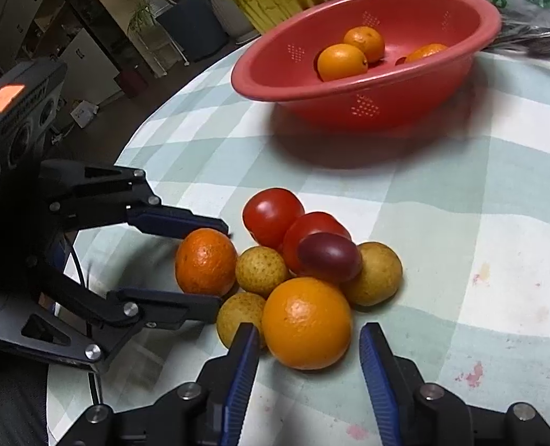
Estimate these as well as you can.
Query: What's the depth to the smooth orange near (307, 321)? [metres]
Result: 0.109 metres
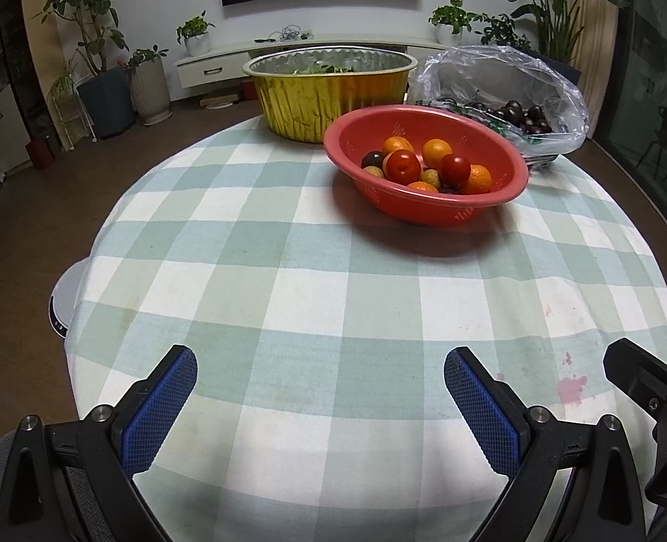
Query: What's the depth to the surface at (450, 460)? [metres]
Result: 0.136 metres
